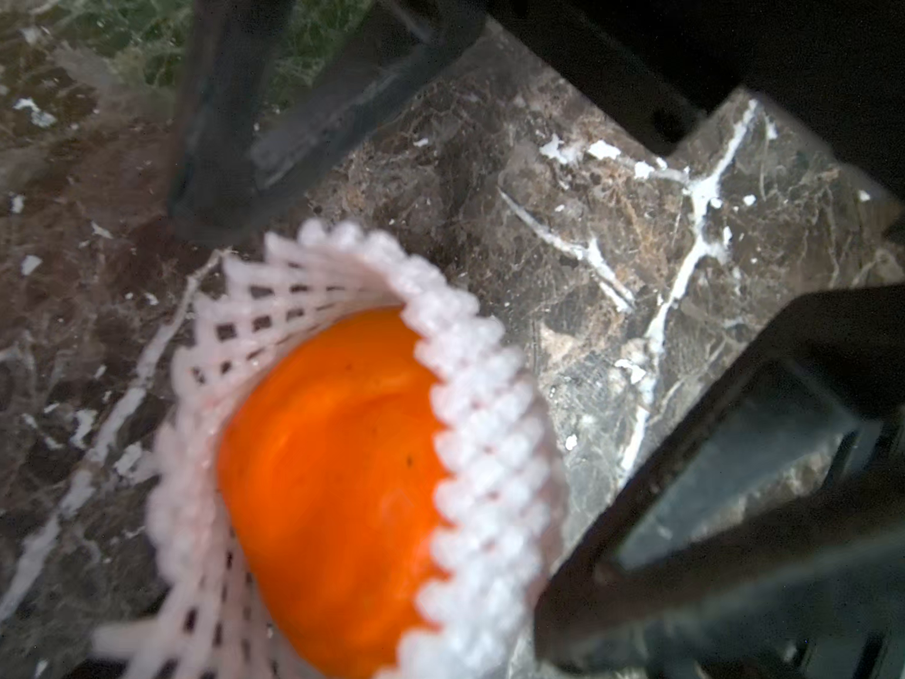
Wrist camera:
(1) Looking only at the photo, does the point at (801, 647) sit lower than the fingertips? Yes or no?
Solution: Yes
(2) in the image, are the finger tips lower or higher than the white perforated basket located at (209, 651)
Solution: Higher
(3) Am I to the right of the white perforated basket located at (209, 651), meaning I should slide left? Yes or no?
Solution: Yes
